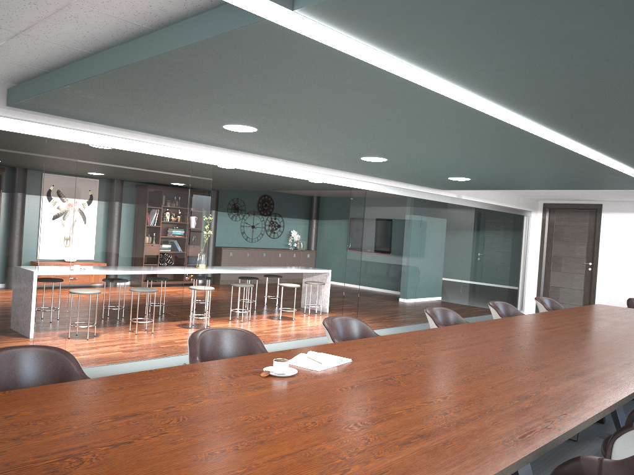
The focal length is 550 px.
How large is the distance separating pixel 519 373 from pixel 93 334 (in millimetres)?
3329

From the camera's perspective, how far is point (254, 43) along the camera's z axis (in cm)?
214

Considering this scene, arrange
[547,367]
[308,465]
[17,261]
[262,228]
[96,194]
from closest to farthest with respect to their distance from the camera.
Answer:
[308,465], [547,367], [17,261], [96,194], [262,228]

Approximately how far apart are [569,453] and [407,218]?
433 cm

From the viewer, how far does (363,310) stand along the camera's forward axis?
22.8ft

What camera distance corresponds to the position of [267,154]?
17.5 feet

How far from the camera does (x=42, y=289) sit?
13.6ft

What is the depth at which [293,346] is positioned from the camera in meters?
6.07

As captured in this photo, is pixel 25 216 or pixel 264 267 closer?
pixel 25 216

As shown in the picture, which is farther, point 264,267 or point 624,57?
point 264,267

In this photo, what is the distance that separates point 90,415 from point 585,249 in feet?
32.5

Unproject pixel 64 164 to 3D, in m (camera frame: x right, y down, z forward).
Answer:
(-1.93, -0.56, 4.21)

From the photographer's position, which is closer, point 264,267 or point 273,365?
point 273,365

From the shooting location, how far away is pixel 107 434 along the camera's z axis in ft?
5.07

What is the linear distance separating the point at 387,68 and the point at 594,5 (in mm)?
860

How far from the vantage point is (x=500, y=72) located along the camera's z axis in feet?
7.52

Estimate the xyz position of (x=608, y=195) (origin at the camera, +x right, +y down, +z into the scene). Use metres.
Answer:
(4.53, -0.66, 8.54)

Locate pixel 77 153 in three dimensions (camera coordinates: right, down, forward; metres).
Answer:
(-1.86, -0.65, 4.28)

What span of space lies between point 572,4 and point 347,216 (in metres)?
12.2

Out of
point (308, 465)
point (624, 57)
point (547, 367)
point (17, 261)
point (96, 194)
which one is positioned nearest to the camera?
point (308, 465)

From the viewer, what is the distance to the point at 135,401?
1.84m

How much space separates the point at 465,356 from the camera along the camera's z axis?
2.92 m

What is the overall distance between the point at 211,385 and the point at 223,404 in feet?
0.77
